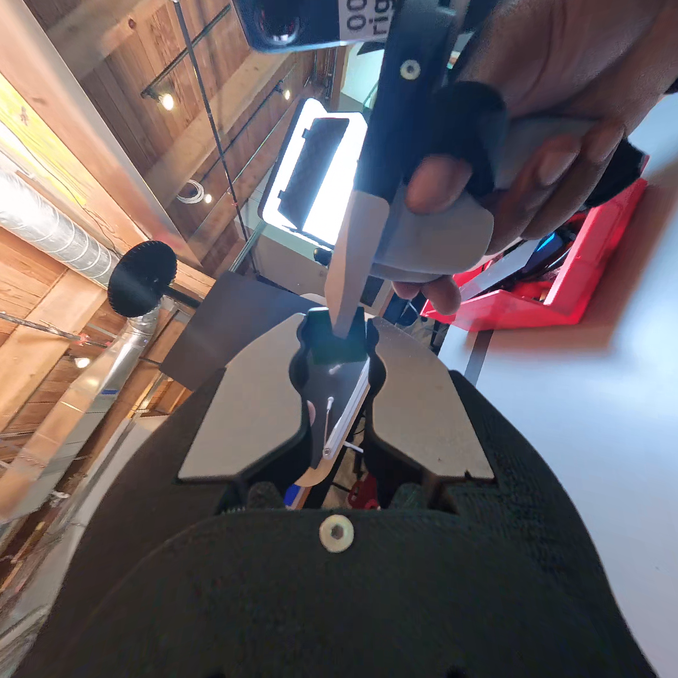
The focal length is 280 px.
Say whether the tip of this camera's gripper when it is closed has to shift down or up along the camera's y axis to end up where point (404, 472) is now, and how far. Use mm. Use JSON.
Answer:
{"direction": "down", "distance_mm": 41}

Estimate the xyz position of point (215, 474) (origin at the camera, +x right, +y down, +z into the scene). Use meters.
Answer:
(-0.027, 0.030, 0.063)

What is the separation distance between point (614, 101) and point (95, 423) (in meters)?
3.907

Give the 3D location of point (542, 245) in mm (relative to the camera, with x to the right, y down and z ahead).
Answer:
(260, -119, 364)

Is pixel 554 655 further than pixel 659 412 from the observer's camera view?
No

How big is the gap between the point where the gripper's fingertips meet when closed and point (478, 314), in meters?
0.369

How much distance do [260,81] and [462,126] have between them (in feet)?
15.118

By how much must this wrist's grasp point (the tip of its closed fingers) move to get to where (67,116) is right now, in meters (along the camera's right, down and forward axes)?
(-1.507, -1.227, 1.433)

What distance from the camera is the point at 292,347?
10.3cm

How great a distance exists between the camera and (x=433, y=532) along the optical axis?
5.0cm

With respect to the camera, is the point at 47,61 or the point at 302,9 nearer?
the point at 302,9

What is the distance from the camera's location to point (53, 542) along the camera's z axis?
12.139ft

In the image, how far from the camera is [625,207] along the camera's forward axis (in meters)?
0.322

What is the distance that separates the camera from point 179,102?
9.741ft

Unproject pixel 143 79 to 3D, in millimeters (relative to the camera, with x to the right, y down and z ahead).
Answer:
(-1732, -2291, 2516)

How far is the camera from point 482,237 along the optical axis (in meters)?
0.108

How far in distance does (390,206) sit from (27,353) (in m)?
3.597

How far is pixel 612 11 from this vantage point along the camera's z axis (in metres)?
0.088

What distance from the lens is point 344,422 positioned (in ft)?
1.646

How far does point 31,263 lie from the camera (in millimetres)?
2416

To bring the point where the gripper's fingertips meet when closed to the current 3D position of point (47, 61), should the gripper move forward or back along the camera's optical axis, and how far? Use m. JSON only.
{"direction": "forward", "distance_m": 0.997}

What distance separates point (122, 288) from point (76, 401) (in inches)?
84.54

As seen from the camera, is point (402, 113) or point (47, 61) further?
point (47, 61)

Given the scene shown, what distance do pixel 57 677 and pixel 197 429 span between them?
4.2 centimetres

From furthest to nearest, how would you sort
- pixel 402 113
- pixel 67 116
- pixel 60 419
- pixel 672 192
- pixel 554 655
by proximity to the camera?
pixel 60 419, pixel 67 116, pixel 672 192, pixel 402 113, pixel 554 655

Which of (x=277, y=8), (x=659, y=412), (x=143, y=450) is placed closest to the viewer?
(x=143, y=450)

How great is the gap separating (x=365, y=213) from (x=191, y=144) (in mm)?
4018
